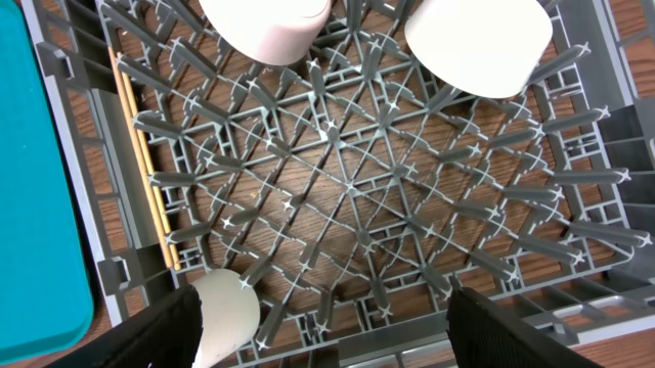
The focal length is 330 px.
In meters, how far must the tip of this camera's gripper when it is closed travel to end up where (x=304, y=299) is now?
0.278

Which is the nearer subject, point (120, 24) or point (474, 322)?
point (474, 322)

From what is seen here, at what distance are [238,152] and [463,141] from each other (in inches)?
9.41

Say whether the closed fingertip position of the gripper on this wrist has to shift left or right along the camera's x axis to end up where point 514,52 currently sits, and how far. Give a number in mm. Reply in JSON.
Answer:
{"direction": "right", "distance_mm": 143}

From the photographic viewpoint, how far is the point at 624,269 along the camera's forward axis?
329 mm

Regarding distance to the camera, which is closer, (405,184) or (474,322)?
(474,322)

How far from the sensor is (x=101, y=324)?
14.79 inches

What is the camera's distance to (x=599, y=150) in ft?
1.088

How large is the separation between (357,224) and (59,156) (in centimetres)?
34.5

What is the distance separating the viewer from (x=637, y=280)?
30.7cm

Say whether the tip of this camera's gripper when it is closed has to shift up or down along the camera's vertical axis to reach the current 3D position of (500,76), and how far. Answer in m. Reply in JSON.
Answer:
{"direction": "up", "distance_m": 0.117}

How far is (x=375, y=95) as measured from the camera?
35.0cm

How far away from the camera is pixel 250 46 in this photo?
0.899 feet

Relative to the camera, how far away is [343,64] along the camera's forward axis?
34.6cm

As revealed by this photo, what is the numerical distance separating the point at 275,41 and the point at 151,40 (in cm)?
16.4

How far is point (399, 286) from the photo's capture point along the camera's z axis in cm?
34.7

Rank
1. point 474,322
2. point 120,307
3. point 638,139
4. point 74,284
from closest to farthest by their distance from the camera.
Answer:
point 474,322 < point 120,307 < point 638,139 < point 74,284

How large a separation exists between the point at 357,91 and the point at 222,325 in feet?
0.834

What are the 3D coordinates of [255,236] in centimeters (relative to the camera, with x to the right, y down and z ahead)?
(-7.6, 5.9, 36.4)

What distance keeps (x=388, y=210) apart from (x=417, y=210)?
29 mm

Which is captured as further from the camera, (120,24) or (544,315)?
(120,24)

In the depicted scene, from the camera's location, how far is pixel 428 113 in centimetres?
34.2

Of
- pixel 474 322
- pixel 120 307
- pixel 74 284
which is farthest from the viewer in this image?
pixel 74 284

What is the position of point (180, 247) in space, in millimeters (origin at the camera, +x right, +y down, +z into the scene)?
(-156, 71, 359)

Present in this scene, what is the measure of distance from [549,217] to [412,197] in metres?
0.129

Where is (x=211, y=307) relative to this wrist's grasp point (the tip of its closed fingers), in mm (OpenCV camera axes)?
(-92, 67, 174)

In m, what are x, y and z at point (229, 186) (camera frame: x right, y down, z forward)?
(-0.103, 0.004, 0.360)
